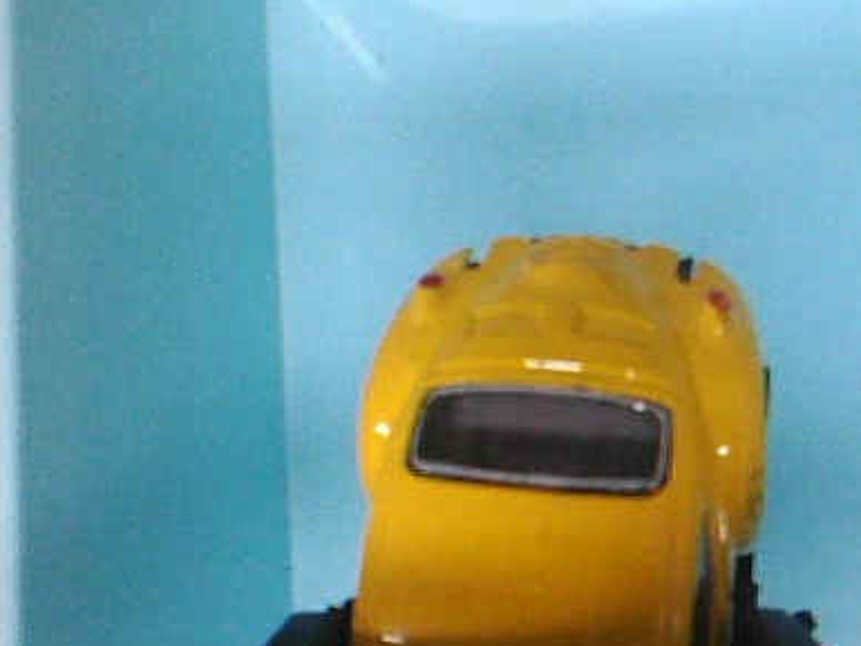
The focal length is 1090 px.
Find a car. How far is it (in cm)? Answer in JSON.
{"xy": [566, 414], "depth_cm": 10.7}
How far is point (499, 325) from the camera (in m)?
0.11
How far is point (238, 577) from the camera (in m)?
0.25
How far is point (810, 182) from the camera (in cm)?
26.9
